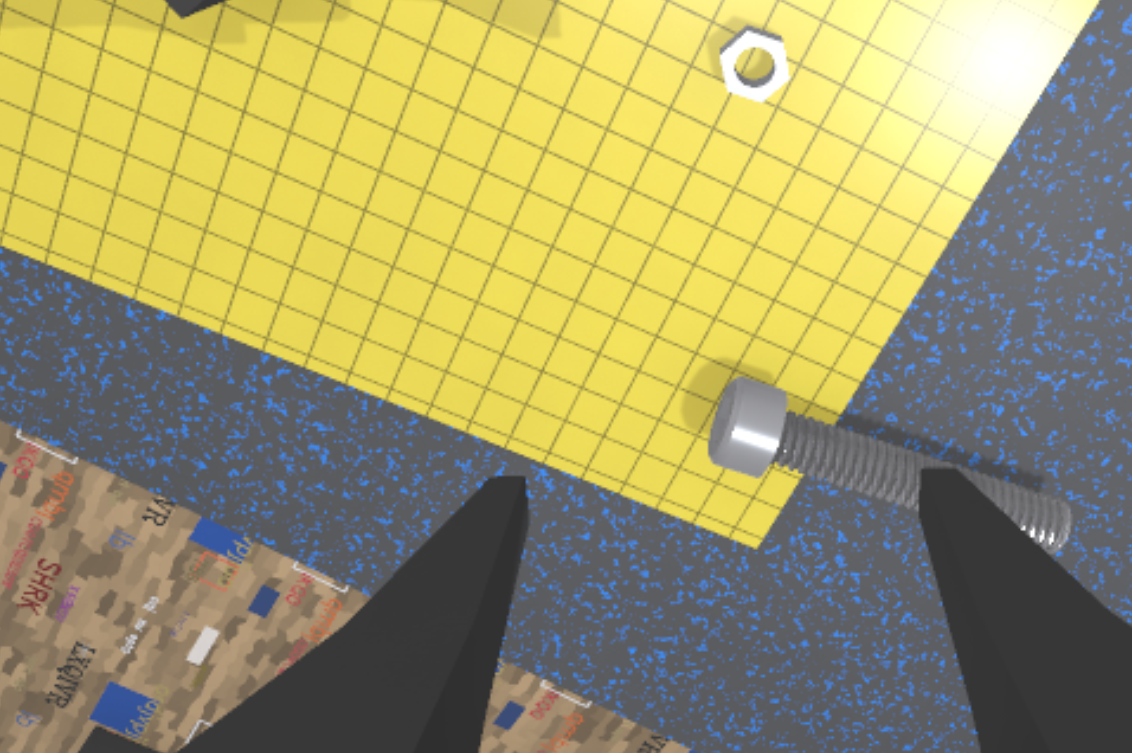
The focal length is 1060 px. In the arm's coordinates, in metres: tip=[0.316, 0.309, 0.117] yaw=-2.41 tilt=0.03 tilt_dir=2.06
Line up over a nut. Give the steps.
Nut: at (763, 84)
Going straight down, the gripper lands at: (720, 158)
Offset right in the image ≈ 0.014 m
Offset up in the image ≈ 0.026 m
Image right, in the arm's axes = (cos(yaw), sin(yaw)) = (cos(-2.41), sin(-2.41)) = (-0.744, -0.668)
Image up, in the arm's axes = (-sin(yaw), cos(yaw)) = (0.668, -0.744)
Move = offset right × image right + offset up × image up = 0.014 × (-0.744, -0.668) + 0.026 × (0.668, -0.744) = (0.007, -0.029) m
Target = tip + move = (0.316, 0.309) + (0.007, -0.029) = (0.323, 0.280) m
Length of the move = √(0.007² + (-0.029)²) = 0.030 m
Already lined up (within 0.02 m)? 0.030 ≥ 0.02, so no
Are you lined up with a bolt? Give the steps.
Bolt: at (856, 460)
Going straight down, the gripper lands at: (720, 158)
Offset right in the image ≈ 0.044 m
Offset up in the image ≈ -0.101 m
Image right, in the arm's axes = (cos(yaw), sin(yaw)) = (cos(-2.41), sin(-2.41)) = (-0.744, -0.668)
Image up, in the arm's axes = (-sin(yaw), cos(yaw)) = (0.668, -0.744)
Move = offset right × image right + offset up × image up = 0.044 × (-0.744, -0.668) + (-0.101) × (0.668, -0.744) = (-0.100, 0.046) m
Target = tip + move = (0.316, 0.309) + (-0.100, 0.046) = (0.216, 0.355) m
Length of the move = √((-0.100)² + 0.046²) = 0.110 m
Lined up (within 0.02 m)? 0.110 ≥ 0.02, so no
